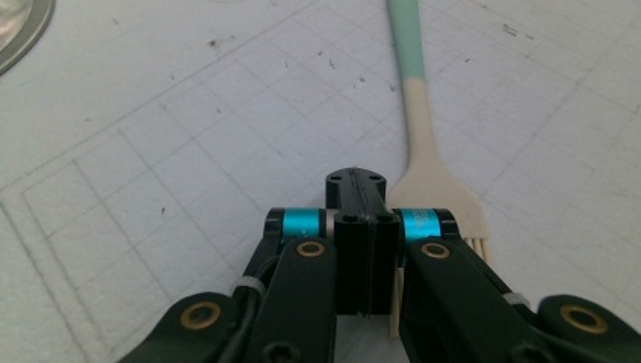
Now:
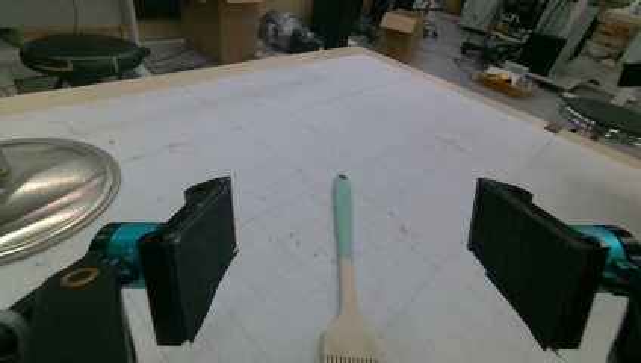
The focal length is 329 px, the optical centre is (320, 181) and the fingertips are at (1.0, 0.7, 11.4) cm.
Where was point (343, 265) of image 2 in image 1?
[410, 90]
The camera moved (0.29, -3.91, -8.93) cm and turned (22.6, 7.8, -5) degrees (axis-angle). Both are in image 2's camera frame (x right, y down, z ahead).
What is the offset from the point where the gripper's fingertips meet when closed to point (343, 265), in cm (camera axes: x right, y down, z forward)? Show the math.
Match in image 1: (410, 90)
Lens distortion: small
With the camera's turn undone = (410, 90) rotated by (-22.6, -7.8, 5) degrees = (363, 229)
Parallax in y = 229 - 265 = -36 px
Pixels from centre = 229 - 181 = 48 px
Depth = (focal length × move down - pixels from centre × move ahead) / parallax = (329 × (-3.91) - 48 × (-8.93)) / (-36) = (-1286.39 - (-428.64)) / (-36) = -857.75 / (-36) = 23.8 cm
Right of the camera = (x - centre x) × depth / focal length = (343 - 320) × 23.8 / 329 = 1.7 cm
Down from the camera = (y - centre y) × depth / focal length = (265 - 181) × 23.8 / 329 = 6.1 cm
From the fingertips = (right, down, depth) - fingertips = (1.7, 6.1, 23.8) - (1.0, 0.7, 11.4) = (0.7, 5.4, 12.4) cm
Between the fingers? no
